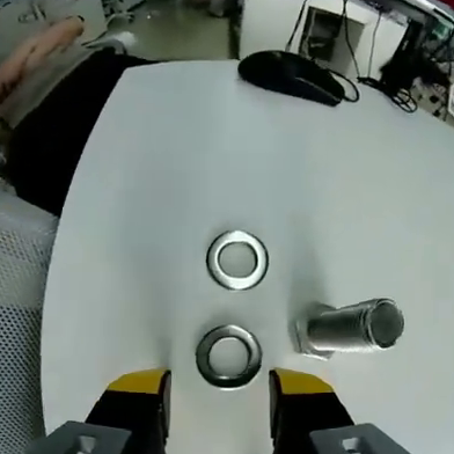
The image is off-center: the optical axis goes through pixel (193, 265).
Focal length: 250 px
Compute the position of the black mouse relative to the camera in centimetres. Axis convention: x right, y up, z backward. [6.4, 18.5, -17.5]
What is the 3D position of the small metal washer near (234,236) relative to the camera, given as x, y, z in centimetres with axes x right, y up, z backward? [1.5, 1.7, -14.7]
